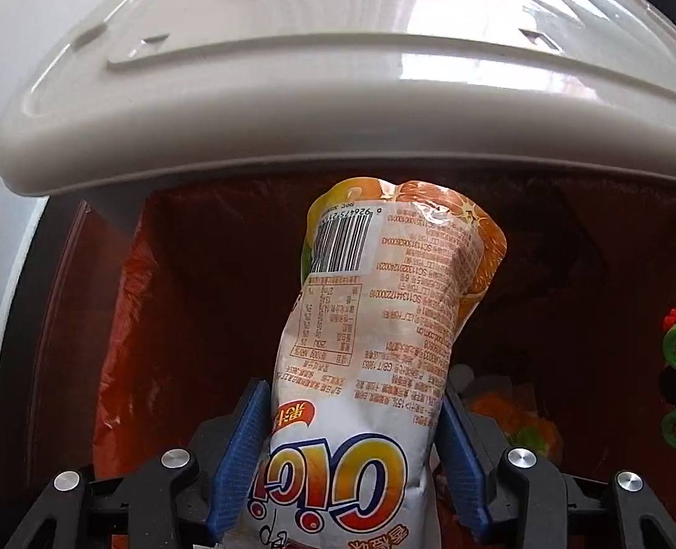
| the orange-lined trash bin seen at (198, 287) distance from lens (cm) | 19 |
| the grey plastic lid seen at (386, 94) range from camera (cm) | 13 |
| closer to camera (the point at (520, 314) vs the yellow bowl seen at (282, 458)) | Not in view. |
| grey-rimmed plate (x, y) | No grey-rimmed plate in this image. |
